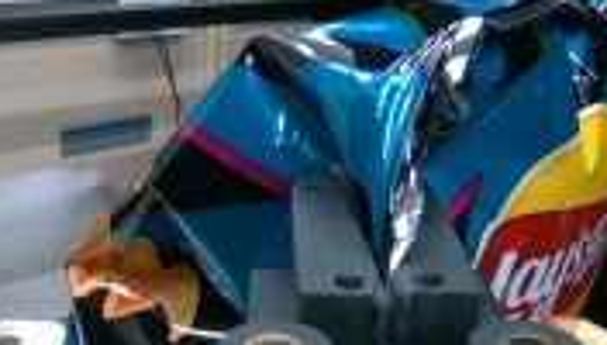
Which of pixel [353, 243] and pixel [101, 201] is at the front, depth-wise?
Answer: pixel [353, 243]
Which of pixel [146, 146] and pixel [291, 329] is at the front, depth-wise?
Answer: pixel [291, 329]
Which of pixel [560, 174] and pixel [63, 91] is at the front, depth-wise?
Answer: pixel [560, 174]
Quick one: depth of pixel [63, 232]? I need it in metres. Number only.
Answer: 1.90
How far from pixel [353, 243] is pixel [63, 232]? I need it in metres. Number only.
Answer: 1.91
